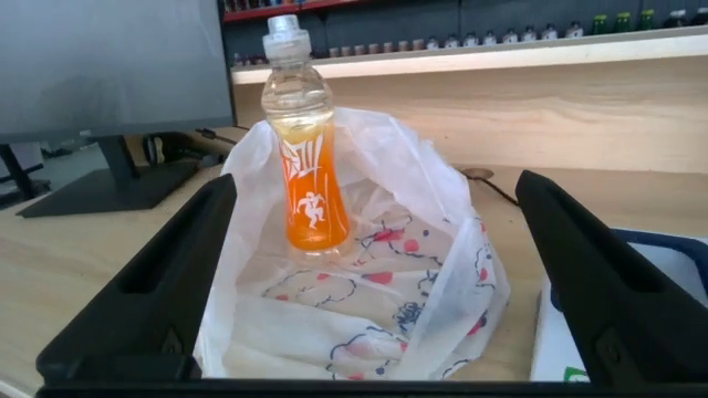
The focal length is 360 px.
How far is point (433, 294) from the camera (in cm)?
30.7
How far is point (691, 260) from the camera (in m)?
0.239
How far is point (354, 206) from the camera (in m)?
0.470
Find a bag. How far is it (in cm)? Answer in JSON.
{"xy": [365, 299], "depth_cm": 33.4}
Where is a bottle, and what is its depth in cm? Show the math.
Pixel: (301, 149)
Edges: (279, 138), (335, 128)
Span in the image = √((335 - 279)² + (138 - 128)²) = 57 px
Actual span ≈ 5.4 cm
Distance = focal length × actual span / span in the image = 360 × 5.4 / 57 = 34.1 cm
